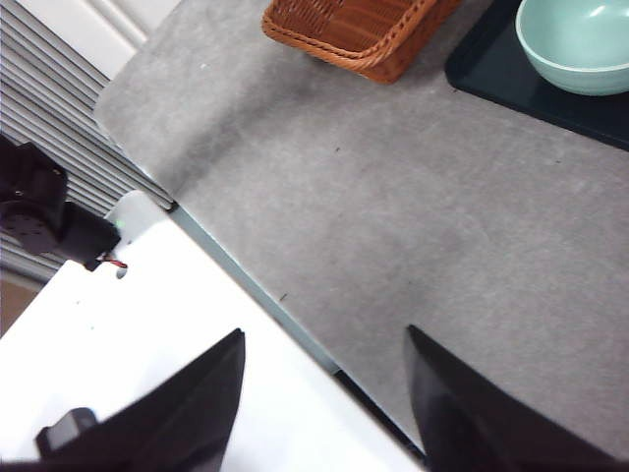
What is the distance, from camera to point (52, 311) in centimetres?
54.1

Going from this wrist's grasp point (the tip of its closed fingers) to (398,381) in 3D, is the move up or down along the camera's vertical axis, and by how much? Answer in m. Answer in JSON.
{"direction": "down", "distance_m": 0.076}

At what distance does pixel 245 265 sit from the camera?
0.434 m

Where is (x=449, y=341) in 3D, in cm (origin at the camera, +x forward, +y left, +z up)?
(31.7, -9.1, -7.6)

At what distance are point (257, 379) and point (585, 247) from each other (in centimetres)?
27.0

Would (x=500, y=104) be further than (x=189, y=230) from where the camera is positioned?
No

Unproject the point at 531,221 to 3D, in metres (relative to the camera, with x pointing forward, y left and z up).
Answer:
(0.326, -0.153, 0.010)

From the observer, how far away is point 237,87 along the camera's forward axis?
565 millimetres

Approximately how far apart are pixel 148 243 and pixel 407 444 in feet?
1.167

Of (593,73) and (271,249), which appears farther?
(271,249)

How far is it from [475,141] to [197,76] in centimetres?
41.3

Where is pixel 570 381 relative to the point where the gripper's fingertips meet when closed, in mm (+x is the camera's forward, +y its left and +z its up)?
(151, -152, -61)

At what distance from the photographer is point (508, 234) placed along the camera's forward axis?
33.0 centimetres

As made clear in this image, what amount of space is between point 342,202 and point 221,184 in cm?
16.1

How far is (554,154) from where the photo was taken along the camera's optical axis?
0.340 m

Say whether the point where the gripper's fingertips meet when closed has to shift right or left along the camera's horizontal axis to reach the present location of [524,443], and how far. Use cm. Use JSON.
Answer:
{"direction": "right", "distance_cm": 3.0}

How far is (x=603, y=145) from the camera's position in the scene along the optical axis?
327 millimetres

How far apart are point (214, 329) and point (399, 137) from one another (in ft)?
0.823

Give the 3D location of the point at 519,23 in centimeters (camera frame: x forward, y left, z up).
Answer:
(33.1, -14.6, 15.7)

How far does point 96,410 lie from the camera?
443 millimetres

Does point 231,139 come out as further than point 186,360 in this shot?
Yes

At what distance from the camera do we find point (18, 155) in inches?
16.38

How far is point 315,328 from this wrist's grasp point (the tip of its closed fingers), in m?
0.252

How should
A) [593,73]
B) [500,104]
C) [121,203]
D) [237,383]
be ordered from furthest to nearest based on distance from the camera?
[121,203] → [500,104] → [593,73] → [237,383]

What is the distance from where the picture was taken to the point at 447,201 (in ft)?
1.192

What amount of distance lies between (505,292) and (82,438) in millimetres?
294

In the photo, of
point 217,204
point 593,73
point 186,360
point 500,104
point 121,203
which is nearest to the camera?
point 593,73
